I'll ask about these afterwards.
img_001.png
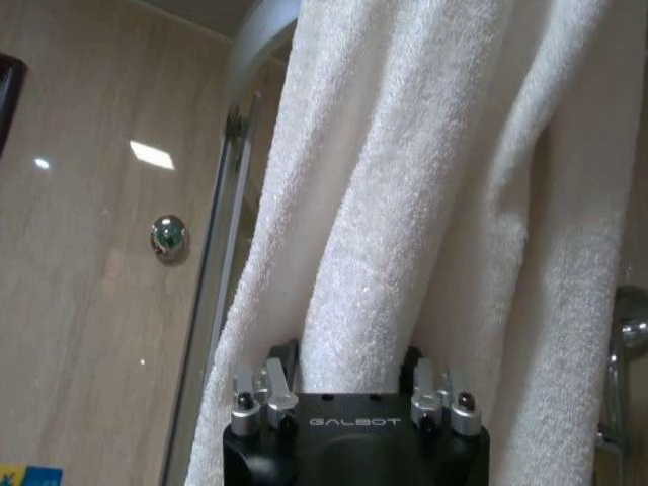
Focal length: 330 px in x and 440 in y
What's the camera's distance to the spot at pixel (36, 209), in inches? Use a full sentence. Looking through the camera, the spot at pixel (36, 209) is about 33.2in away.
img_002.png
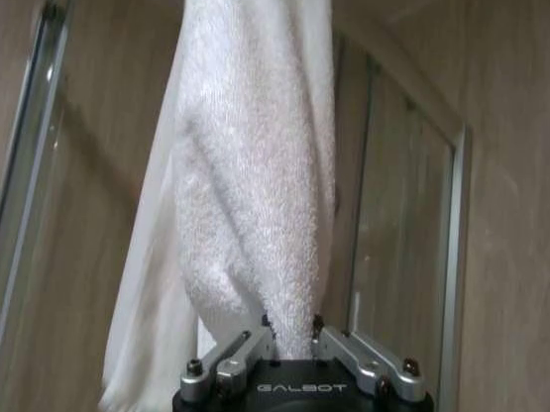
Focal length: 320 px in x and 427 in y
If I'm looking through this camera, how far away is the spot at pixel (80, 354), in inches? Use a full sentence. The spot at pixel (80, 354) has a depth from the camera of 39.5in.
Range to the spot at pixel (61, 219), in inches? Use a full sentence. Along the camera's viewing axis, the spot at pixel (61, 219) is 38.3in out.
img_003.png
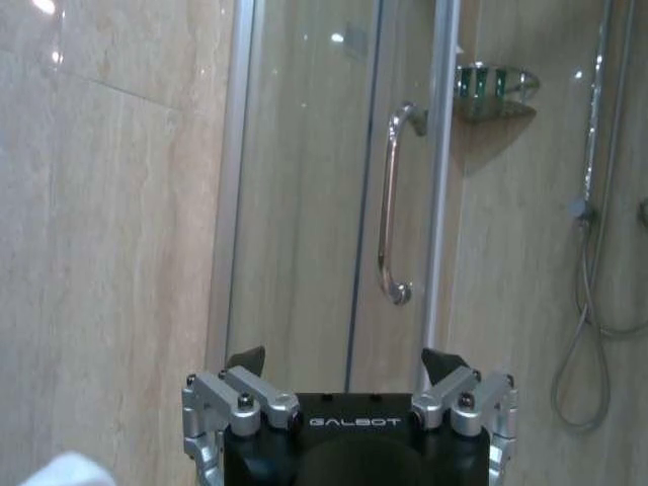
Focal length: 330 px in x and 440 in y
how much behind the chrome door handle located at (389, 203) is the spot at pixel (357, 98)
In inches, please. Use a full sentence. Along the depth axis, the spot at pixel (357, 98) lies beyond the chrome door handle located at (389, 203) by 2.8in.
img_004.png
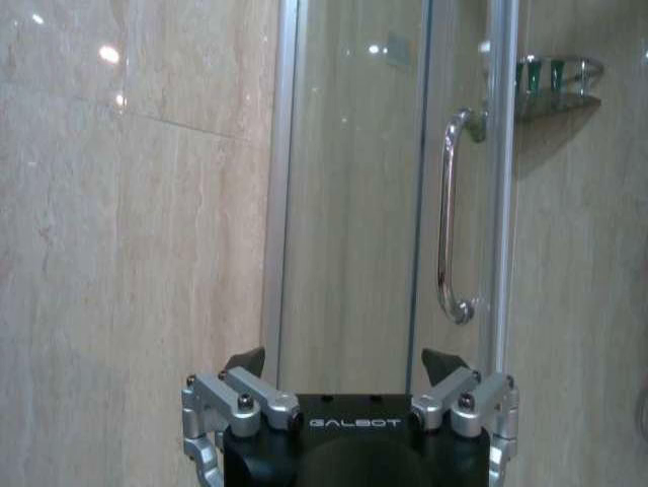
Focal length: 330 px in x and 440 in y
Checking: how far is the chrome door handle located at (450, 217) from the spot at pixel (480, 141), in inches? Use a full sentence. A string stretched from the chrome door handle located at (450, 217) to the spot at pixel (480, 141) would measure 2.6in.
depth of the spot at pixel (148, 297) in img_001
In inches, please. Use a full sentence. From the lens, the spot at pixel (148, 297) in img_001 is about 33.8in away.
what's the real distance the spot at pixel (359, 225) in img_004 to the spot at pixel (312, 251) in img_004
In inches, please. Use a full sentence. The spot at pixel (359, 225) in img_004 and the spot at pixel (312, 251) in img_004 are 5.8in apart.
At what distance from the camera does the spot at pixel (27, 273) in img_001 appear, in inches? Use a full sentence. The distance from the camera to the spot at pixel (27, 273) in img_001 is 32.2in.
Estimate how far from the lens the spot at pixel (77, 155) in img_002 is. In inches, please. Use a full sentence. The camera sees the spot at pixel (77, 155) in img_002 at a depth of 39.4in.
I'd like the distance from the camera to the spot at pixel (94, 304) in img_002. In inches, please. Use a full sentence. Relative to the camera, the spot at pixel (94, 304) in img_002 sits at a depth of 40.6in.
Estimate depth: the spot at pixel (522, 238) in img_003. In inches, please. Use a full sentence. The scene depth at the spot at pixel (522, 238) in img_003 is 39.3in.
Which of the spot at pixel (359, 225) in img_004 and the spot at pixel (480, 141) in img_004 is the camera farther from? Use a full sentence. Looking at the spot at pixel (359, 225) in img_004 and the spot at pixel (480, 141) in img_004, the one further back is the spot at pixel (359, 225) in img_004.
